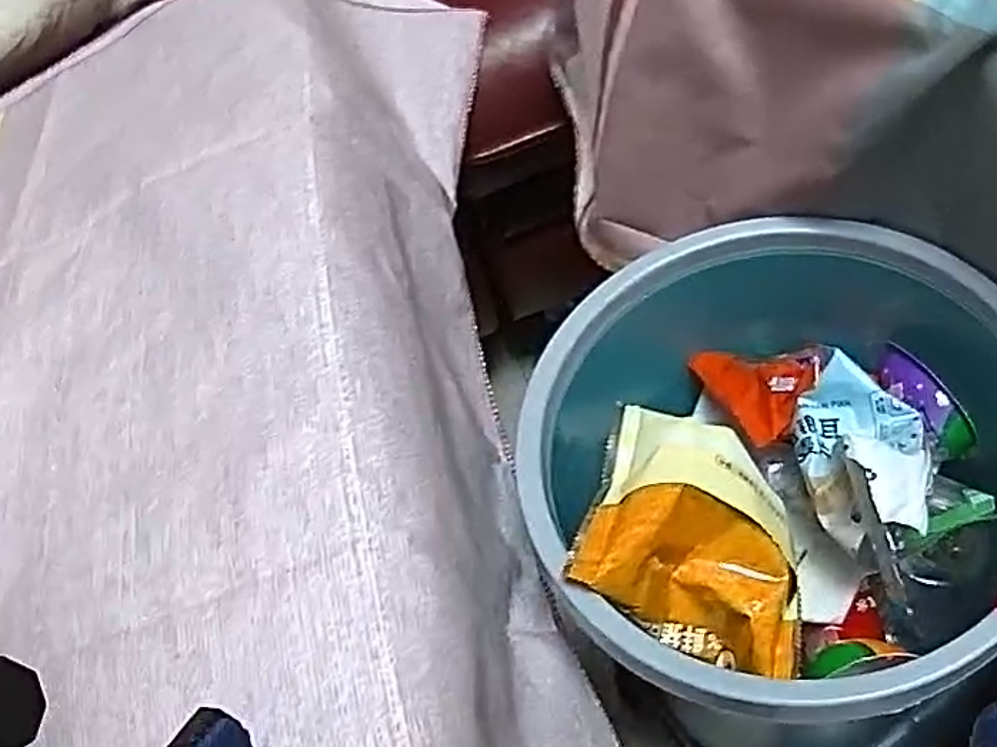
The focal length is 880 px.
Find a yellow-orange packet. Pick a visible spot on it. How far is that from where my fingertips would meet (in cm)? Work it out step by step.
Where the fingertips would meet: pixel (622, 710), depth ≈ 12.9 cm
Yellow-orange packet: pixel (684, 536), depth ≈ 34.1 cm
Ahead = object depth - fingertip depth = 34.1 - 12.9 = 21.2 cm
Right of the fingertips ≈ 2.6 cm
Down from the fingertips ≈ -1.0 cm
Total distance = sqrt(ahead^2 + right^2 + down^2) = sqrt(21.2^2 + 2.6^2 + (-1.0)^2) = 21.4 cm
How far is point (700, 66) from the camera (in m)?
0.381
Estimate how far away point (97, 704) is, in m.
0.251
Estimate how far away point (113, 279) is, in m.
0.365
